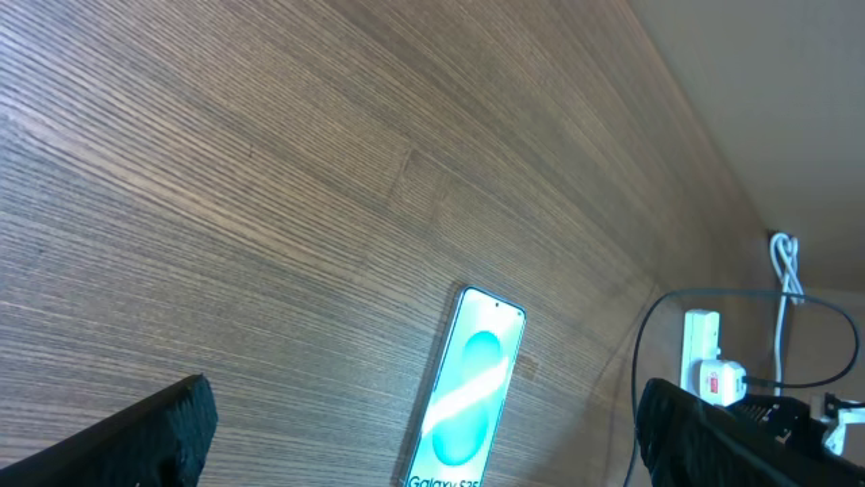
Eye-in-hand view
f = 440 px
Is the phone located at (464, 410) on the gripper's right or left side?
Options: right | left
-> right
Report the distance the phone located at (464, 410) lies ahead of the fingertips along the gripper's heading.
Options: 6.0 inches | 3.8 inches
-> 6.0 inches
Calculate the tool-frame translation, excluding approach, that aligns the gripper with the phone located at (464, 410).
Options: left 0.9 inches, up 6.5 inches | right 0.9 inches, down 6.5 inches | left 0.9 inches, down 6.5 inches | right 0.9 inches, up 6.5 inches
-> right 0.9 inches, down 6.5 inches
